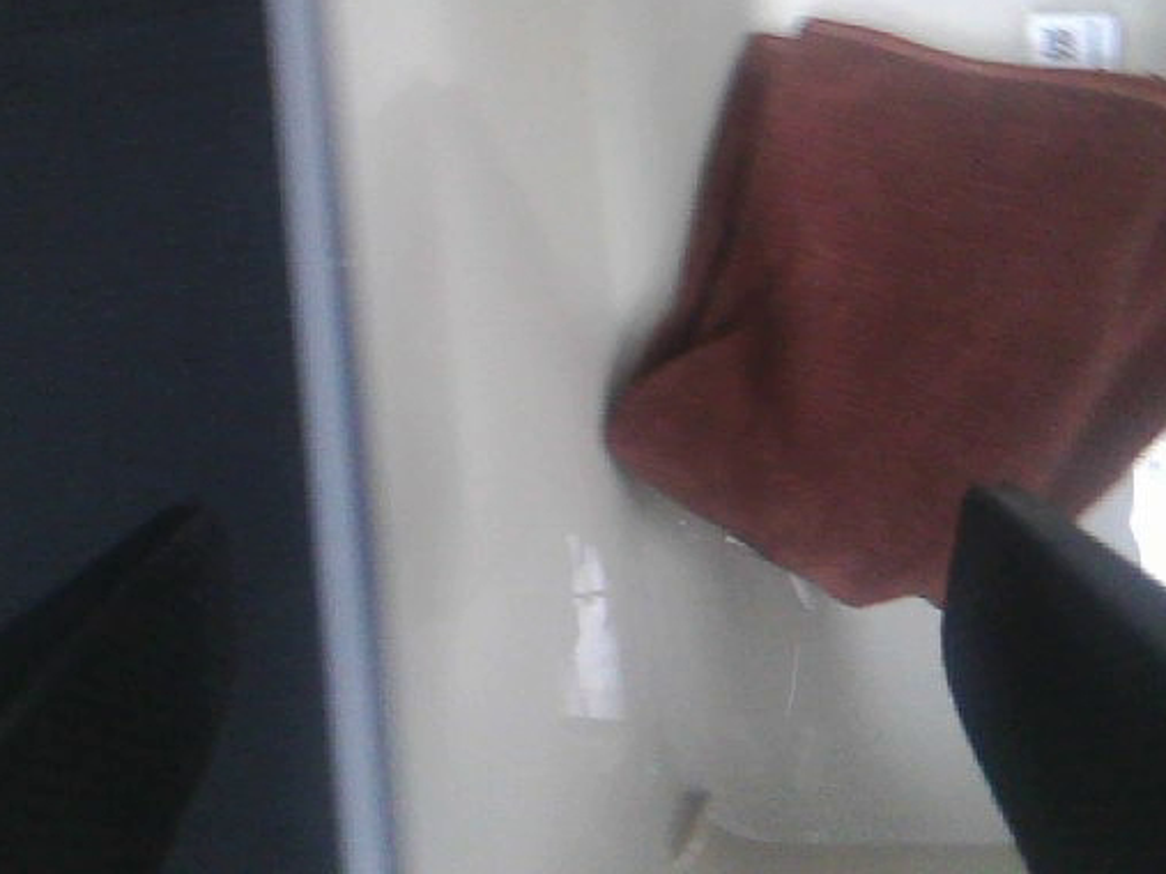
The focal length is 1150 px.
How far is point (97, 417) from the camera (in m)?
0.426
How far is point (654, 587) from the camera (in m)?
0.381
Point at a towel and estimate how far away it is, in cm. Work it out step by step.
Pixel: (964, 274)
Opposite edges: (843, 598), (1038, 69)
Apparent size = √((1038 − 843)² + (598 − 69)²) = 564 px
Actual size ≈ 18.5 cm
Depth = focal length × actual size ÷ apparent size = 1150 × 18.5 ÷ 564 = 37.7 cm
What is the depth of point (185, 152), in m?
0.435
